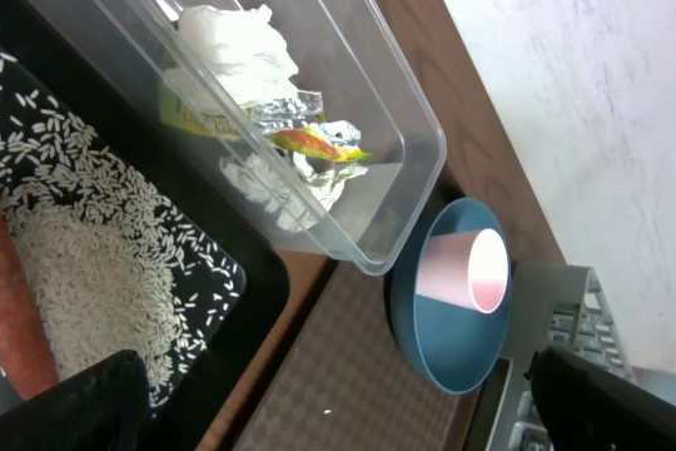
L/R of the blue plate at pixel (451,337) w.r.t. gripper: right
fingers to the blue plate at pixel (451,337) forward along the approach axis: 29.6 centimetres
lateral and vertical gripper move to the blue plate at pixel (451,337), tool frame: 13.4 centimetres to the right, 25.1 centimetres down
